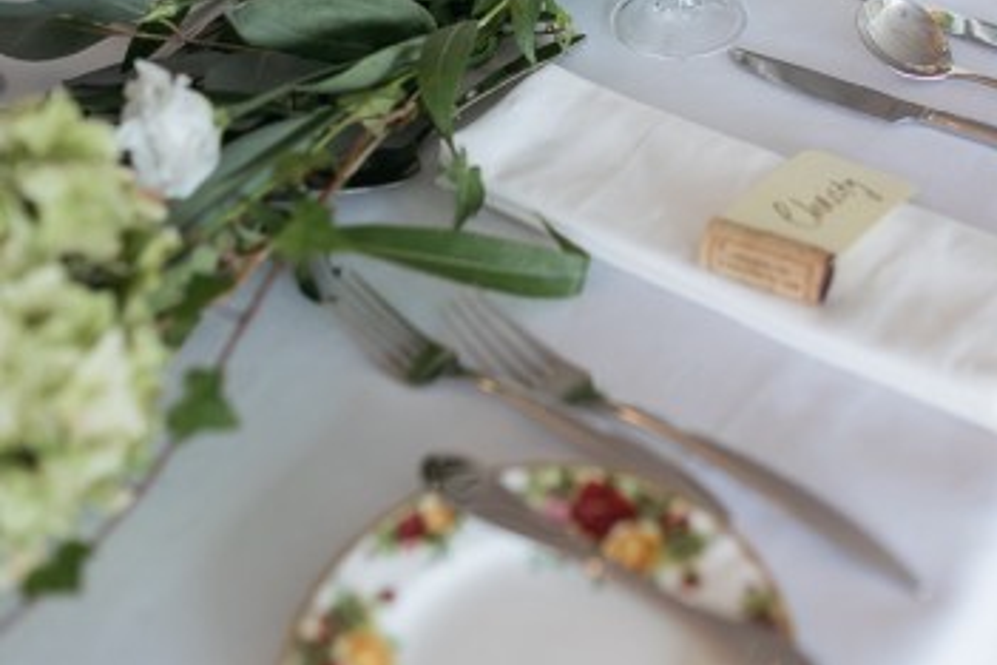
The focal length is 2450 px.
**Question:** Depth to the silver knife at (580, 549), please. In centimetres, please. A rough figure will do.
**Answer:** 80 centimetres

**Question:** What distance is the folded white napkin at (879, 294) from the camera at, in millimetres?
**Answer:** 892 millimetres

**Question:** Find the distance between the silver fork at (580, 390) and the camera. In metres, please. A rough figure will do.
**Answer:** 0.86 metres

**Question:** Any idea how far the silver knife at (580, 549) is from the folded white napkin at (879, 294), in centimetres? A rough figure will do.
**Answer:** 16 centimetres

